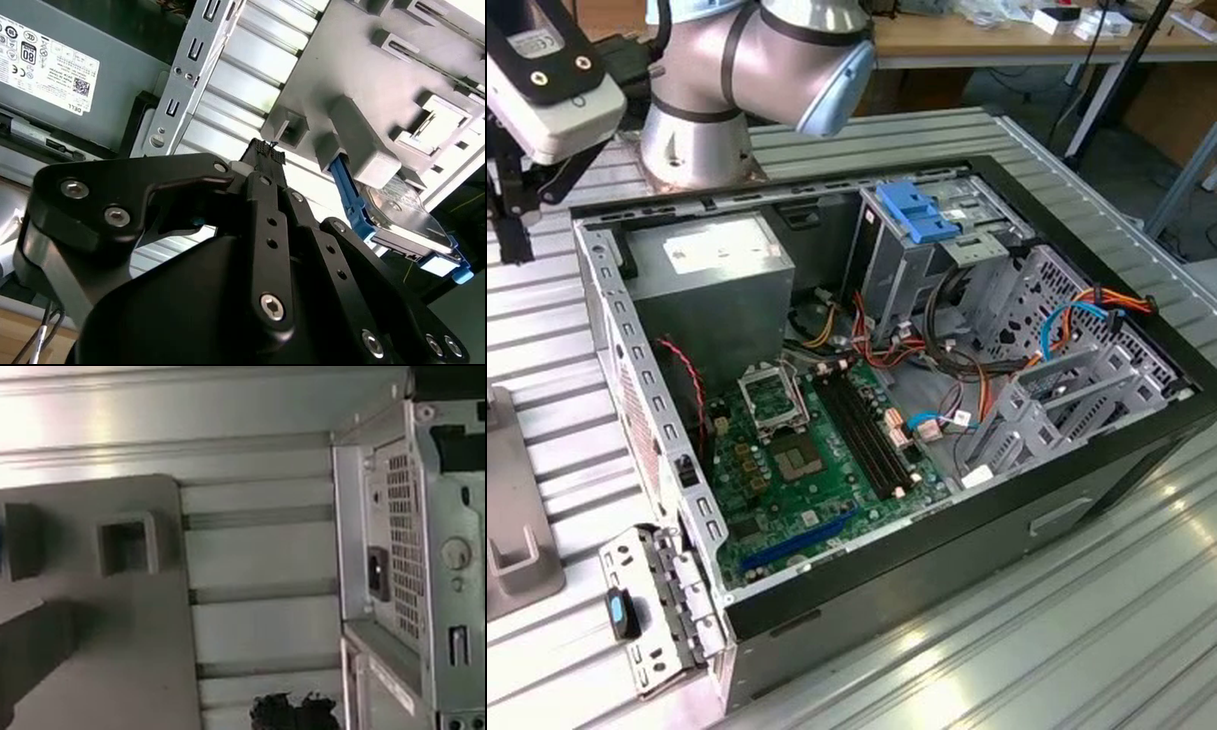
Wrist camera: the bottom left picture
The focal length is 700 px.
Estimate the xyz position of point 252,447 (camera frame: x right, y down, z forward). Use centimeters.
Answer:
(0.5, -5.4, 36.9)

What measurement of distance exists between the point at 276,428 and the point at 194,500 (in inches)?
2.30

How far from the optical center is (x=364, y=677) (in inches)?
12.40

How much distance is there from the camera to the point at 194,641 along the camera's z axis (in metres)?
0.37

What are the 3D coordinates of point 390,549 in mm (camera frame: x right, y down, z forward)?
(66, 0, 309)

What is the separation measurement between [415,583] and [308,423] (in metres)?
0.17

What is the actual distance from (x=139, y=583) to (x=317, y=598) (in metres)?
0.09

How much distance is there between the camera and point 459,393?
202 millimetres

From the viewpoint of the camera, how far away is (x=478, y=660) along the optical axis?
20.3 cm

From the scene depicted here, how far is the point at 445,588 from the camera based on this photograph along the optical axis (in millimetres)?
202

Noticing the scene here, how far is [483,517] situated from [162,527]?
6.91 inches

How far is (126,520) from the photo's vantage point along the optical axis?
327mm

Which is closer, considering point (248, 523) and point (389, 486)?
point (389, 486)

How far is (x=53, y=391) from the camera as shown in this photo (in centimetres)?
36.6

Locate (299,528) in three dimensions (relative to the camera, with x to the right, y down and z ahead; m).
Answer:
(0.031, -0.011, 0.372)

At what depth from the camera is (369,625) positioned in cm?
33.9

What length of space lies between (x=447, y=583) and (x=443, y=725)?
41 millimetres

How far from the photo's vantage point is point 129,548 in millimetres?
353

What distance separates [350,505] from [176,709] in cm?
13.9
